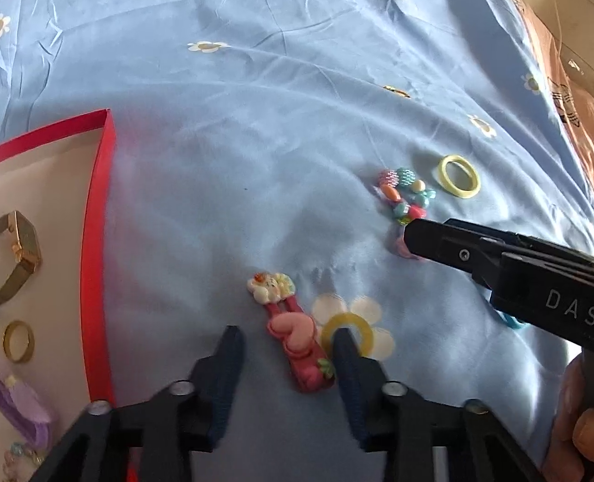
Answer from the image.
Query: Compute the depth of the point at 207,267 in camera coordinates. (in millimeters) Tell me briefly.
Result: Roughly 130 millimeters.
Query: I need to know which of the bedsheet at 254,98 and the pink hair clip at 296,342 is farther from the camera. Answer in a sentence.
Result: I think the bedsheet.
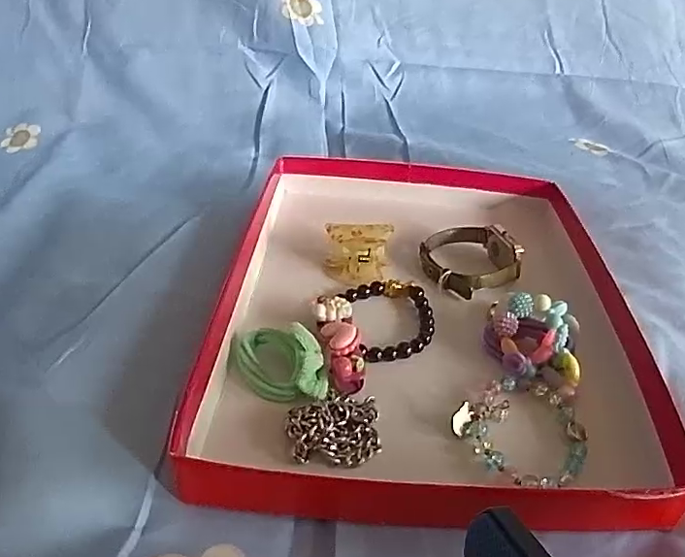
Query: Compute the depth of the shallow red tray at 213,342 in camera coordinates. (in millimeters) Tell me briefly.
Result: Roughly 262 millimeters.
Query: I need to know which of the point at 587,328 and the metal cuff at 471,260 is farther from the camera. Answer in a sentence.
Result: I think the metal cuff at 471,260.
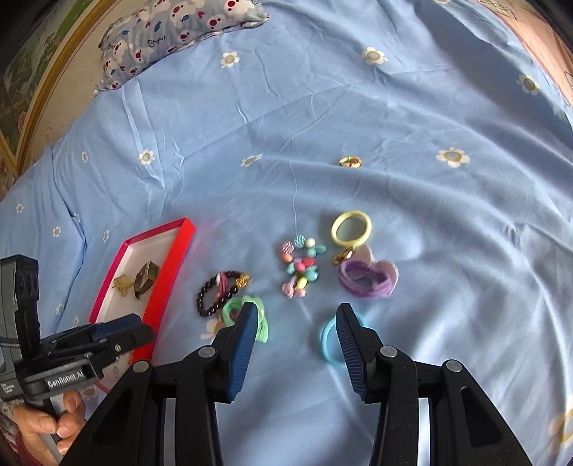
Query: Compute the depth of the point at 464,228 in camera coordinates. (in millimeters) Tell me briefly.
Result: Roughly 150 millimeters.
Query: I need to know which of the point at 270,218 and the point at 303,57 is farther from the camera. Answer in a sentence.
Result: I think the point at 303,57.
